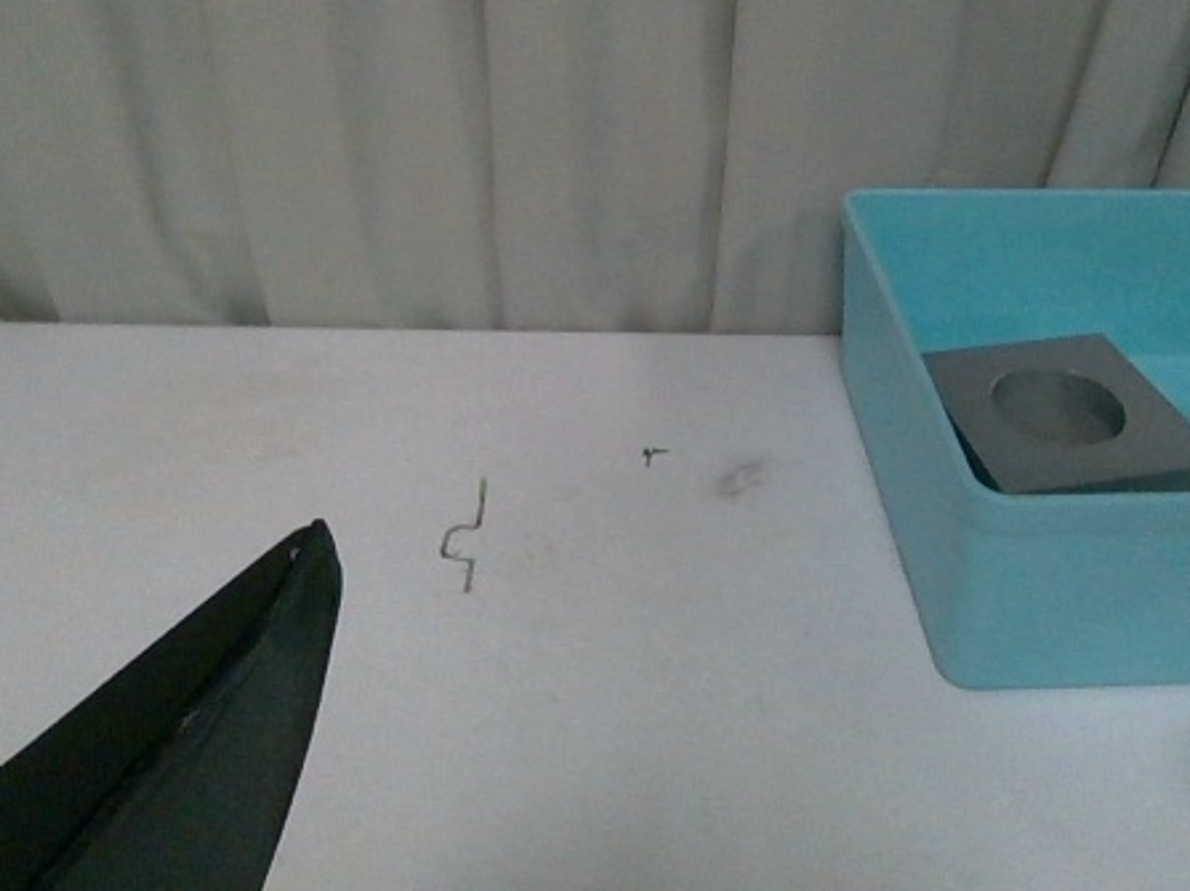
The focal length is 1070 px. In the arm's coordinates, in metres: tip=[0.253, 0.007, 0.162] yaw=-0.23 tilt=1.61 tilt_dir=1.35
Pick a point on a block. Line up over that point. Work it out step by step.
Block: pixel (1055, 416)
Where the gripper would land: below the picture
Offset right in the picture ≈ 0.158 m
Offset up in the picture ≈ 0.277 m
Picture right, in the arm's axes = (cos(yaw), sin(yaw)) = (cos(-0.23), sin(-0.23)) = (0.974, -0.228)
Picture up, in the arm's axes = (-sin(yaw), cos(yaw)) = (0.228, 0.974)
Move = offset right · picture right + offset up · picture up = 0.158 · (0.974, -0.228) + 0.277 · (0.228, 0.974) = (0.217, 0.234) m
Target = tip + move = (0.253, 0.007) + (0.217, 0.234) = (0.470, 0.241) m
Length of the move = √(0.217² + 0.234²) = 0.319 m
Lined up to begin with (within 0.02 m)? 0.319 ≥ 0.02, so no
